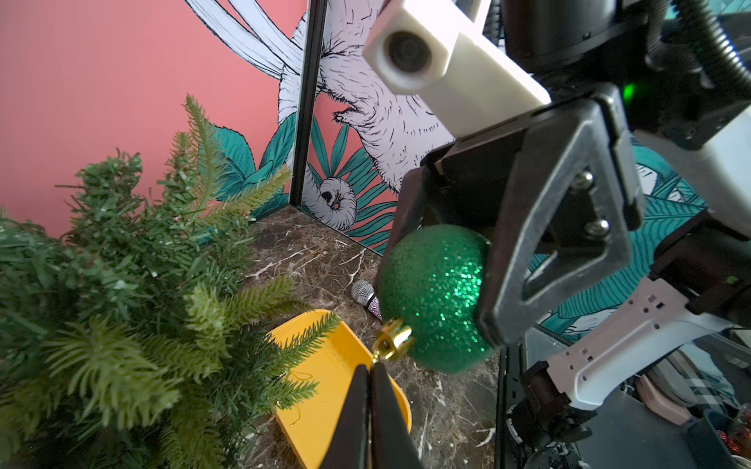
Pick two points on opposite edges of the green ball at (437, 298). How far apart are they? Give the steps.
Real size: about 3.6 cm
Edges: (379, 300), (477, 297)
Size in pixels = sqrt((477 - 379)^2 + (300 - 297)^2) = 98 px
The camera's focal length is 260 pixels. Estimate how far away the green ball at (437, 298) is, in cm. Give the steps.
Distance from the camera = focal length * real size / size in pixels = 260 * 3.6 / 98 = 9.6 cm
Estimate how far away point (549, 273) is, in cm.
9.9
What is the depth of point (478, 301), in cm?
8.8
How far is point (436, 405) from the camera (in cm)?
48.1
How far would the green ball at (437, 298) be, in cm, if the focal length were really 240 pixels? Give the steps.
Distance from the camera = focal length * real size / size in pixels = 240 * 3.6 / 98 = 8.8 cm
